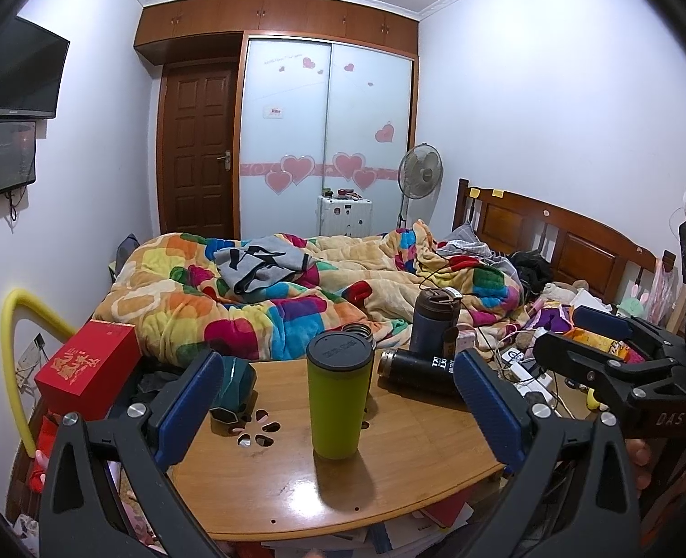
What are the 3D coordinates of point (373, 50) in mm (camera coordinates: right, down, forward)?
(276, -2024, 1846)

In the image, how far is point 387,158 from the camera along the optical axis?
232.6 cm

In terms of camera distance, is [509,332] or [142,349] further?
[509,332]

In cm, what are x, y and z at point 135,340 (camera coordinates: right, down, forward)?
(-50.4, 15.4, 53.0)

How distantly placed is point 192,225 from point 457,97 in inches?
108.17

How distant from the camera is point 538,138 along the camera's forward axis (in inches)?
42.80

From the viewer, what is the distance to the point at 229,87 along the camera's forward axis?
7.010 ft

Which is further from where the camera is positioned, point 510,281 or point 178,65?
point 178,65

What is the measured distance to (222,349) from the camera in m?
0.62

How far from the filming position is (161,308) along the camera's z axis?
604 mm

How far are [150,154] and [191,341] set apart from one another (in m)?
2.65

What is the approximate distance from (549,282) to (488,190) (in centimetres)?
76.1

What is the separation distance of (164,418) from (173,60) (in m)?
3.21

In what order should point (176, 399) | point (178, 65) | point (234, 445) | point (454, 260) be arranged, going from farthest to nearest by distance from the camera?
1. point (178, 65)
2. point (454, 260)
3. point (234, 445)
4. point (176, 399)

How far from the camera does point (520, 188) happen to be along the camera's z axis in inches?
50.84

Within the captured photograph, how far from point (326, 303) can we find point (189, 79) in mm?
2822

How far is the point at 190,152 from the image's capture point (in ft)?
7.54

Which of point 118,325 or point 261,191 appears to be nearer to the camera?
point 118,325

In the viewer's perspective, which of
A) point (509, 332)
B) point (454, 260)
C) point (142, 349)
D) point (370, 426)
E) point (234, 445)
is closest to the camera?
point (234, 445)

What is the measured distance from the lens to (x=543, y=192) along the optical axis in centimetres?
114.3

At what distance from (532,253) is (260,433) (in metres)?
1.31

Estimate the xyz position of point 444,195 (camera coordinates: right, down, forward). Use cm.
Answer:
(79.3, -64.7, 201.1)

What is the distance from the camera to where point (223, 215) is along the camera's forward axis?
104.82 inches
